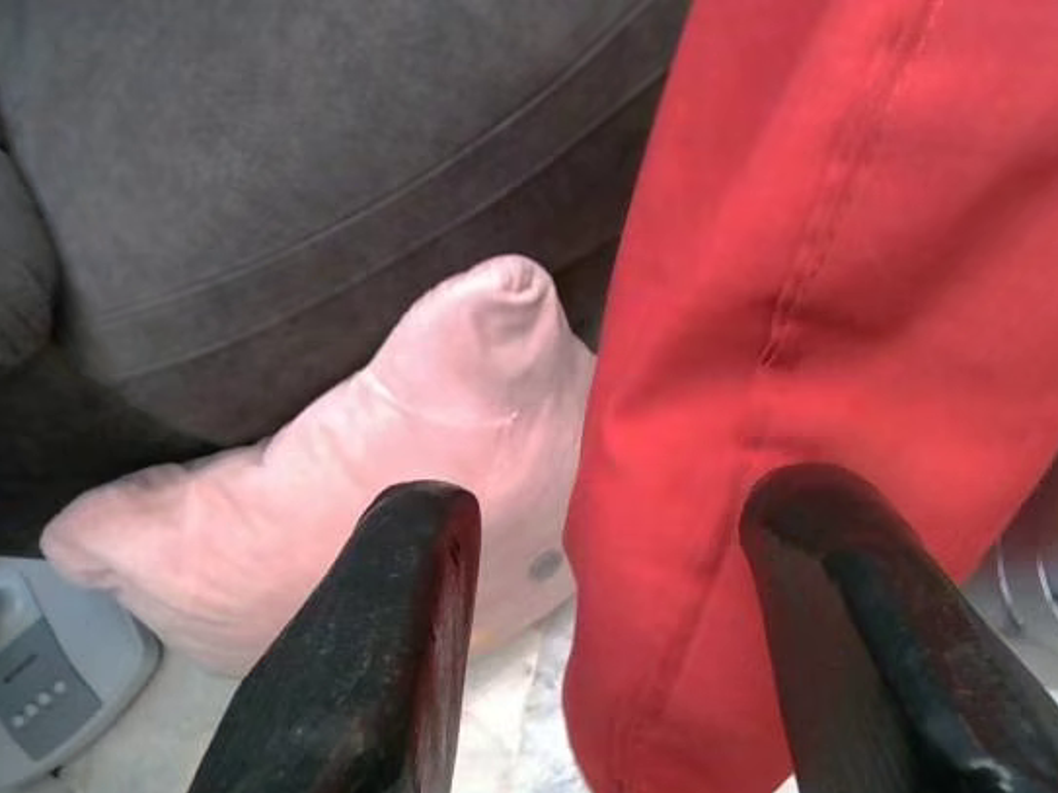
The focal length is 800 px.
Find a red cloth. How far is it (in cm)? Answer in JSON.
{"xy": [901, 242], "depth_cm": 8.9}
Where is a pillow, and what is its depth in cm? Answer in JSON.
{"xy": [213, 546], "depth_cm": 51.8}
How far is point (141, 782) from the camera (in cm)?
83.3
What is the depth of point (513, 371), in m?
0.496
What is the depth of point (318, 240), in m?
0.442
